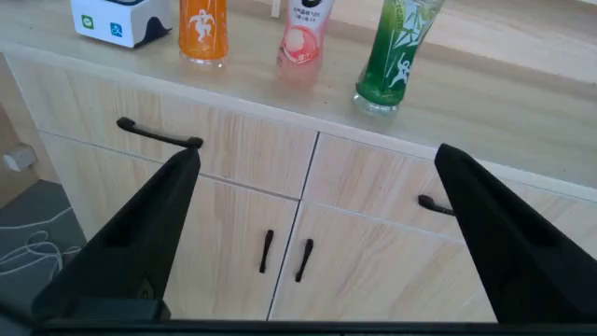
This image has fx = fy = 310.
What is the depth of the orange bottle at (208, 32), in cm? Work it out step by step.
True size ≈ 6.3 cm
Edge pixels: (179, 32), (227, 32)
Size in the image = 227 − 179 = 48 px
Distance = focal length × true size ÷ size in the image = 310 × 6.3 ÷ 48 = 40.7 cm
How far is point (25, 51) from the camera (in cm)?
41.8
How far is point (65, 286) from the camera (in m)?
0.06
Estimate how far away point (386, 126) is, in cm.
41.2
